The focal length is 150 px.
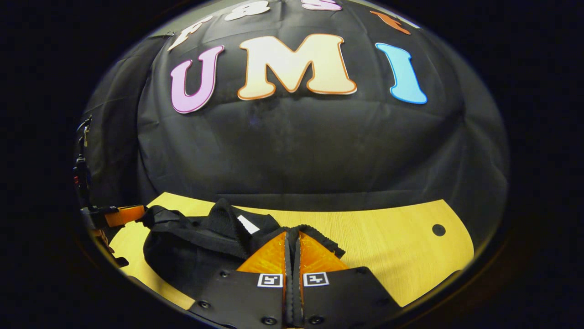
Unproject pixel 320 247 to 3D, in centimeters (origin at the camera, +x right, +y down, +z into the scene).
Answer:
(2.6, 6.2, 10.9)

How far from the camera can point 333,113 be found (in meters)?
0.397

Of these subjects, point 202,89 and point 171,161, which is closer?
point 202,89

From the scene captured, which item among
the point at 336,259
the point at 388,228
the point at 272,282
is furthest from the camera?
the point at 388,228

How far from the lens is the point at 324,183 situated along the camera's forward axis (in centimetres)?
50.6

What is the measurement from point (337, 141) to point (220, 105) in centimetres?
40.8

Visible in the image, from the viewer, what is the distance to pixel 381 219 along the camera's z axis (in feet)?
1.012

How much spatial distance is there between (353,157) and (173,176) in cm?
82.0

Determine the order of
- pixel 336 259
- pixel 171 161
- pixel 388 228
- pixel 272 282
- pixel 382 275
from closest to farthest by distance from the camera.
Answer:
1. pixel 272 282
2. pixel 336 259
3. pixel 382 275
4. pixel 388 228
5. pixel 171 161

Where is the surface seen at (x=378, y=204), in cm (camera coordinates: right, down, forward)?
(36.4, 11.4, 51.7)

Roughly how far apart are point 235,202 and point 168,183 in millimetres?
471

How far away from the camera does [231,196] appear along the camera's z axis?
572 mm

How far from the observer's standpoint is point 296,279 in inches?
2.80

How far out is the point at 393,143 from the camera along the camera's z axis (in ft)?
1.340

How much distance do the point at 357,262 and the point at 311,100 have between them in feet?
1.555

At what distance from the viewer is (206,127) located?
0.456 meters

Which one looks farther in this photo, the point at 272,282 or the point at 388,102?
the point at 388,102

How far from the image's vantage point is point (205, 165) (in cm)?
52.4

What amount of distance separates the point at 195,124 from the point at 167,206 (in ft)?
1.177

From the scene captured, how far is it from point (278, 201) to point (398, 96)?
623 millimetres

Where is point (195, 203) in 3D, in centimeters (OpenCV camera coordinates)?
(-31.7, 9.2, 43.8)

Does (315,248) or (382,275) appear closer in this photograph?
(315,248)

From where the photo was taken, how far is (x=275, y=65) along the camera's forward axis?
0.342 metres
